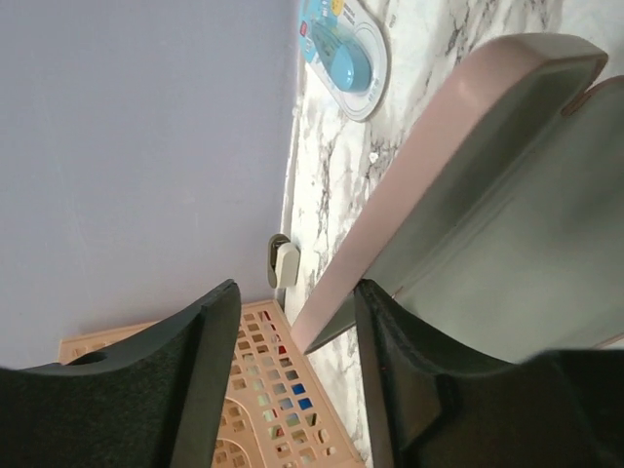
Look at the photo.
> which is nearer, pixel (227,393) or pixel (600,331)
pixel (600,331)
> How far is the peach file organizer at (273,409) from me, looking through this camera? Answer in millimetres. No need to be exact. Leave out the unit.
413
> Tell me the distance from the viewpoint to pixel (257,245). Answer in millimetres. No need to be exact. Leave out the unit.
513
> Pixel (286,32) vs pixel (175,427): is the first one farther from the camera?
Yes.
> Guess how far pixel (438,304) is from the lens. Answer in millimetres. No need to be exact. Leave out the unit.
181
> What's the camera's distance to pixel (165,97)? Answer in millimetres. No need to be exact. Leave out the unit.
375
